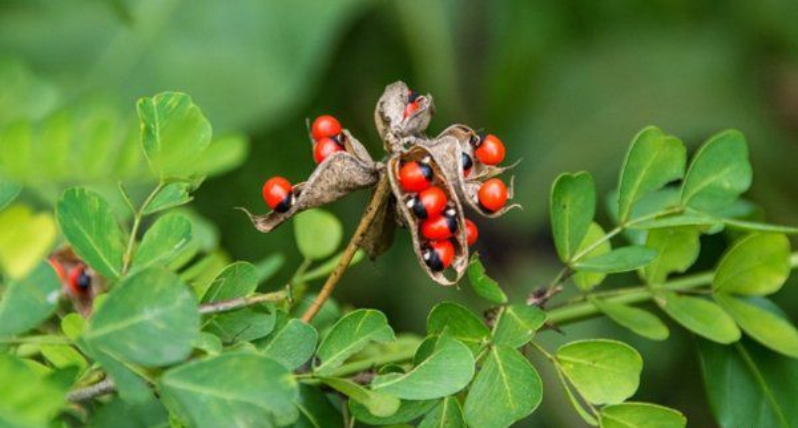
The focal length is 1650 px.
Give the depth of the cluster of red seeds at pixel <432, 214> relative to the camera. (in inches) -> 12 in
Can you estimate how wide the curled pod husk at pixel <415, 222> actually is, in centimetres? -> 1 cm
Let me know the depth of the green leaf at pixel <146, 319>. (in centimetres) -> 26 cm
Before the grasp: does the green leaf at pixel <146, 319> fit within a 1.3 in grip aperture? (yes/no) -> Yes
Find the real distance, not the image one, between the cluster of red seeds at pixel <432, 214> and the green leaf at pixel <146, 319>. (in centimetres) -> 6 cm
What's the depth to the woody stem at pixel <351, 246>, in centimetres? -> 30 cm
